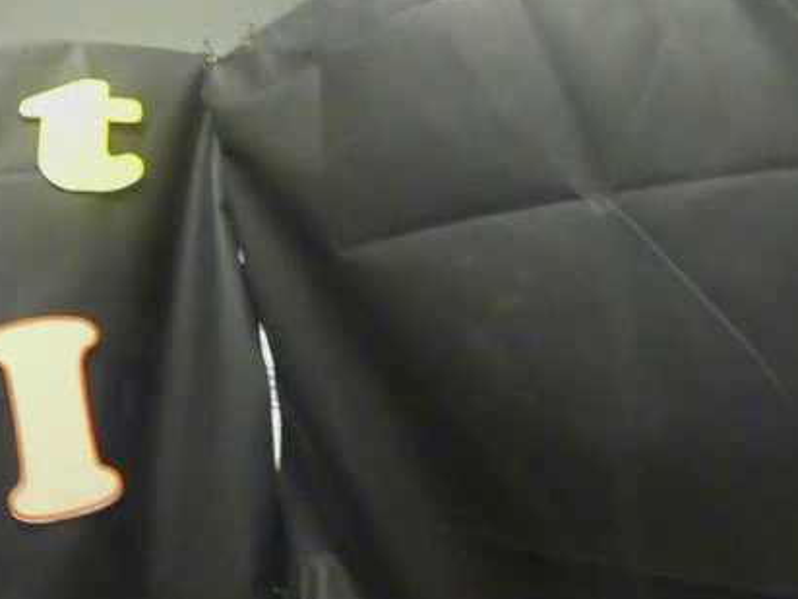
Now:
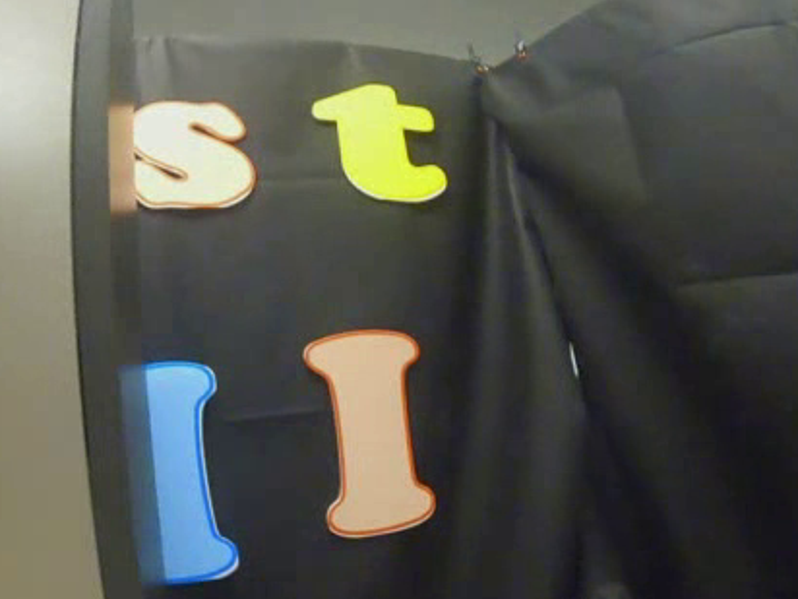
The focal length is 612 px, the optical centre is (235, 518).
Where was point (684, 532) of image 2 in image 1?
[376, 492]
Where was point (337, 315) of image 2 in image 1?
[18, 304]
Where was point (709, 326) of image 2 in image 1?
[382, 284]
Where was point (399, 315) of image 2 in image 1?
[81, 300]
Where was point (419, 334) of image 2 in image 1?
[100, 318]
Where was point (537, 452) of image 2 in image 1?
[227, 427]
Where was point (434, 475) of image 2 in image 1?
[122, 457]
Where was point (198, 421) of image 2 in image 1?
out of view
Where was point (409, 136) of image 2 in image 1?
[114, 128]
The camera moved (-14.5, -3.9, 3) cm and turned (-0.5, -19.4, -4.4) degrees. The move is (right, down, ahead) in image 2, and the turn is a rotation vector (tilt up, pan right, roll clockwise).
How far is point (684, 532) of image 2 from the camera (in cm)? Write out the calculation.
Match in image 1: (376, 492)
Lens distortion: too large to triangulate
Depth by eye ≈ 62.5 cm
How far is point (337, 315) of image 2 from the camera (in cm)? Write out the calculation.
Match in image 1: (18, 304)
Lens distortion: too large to triangulate
Depth by eye ≈ 76.8 cm
